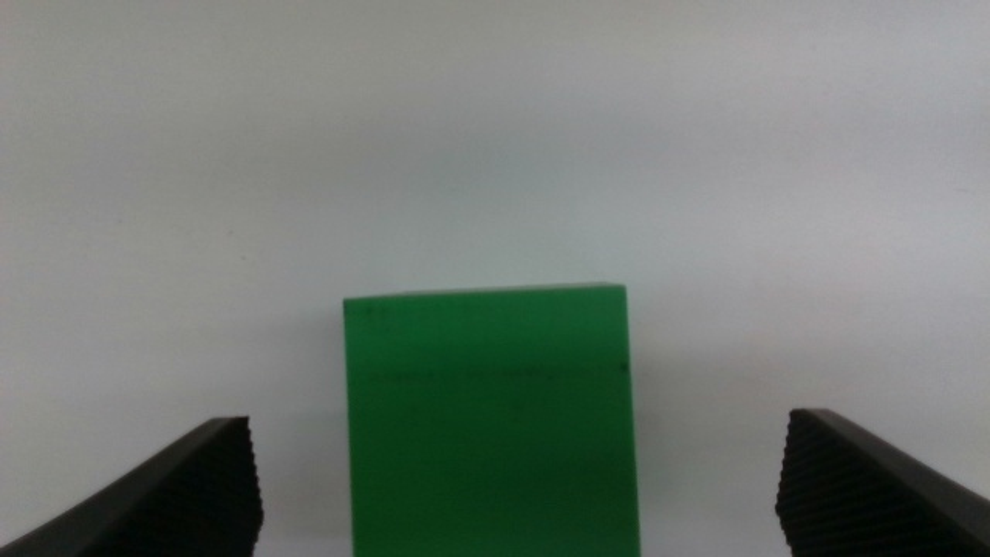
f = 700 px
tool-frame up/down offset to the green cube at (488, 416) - up 1.0 centimetres
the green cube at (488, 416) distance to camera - 11.6 centimetres
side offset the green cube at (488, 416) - left 0.7 centimetres
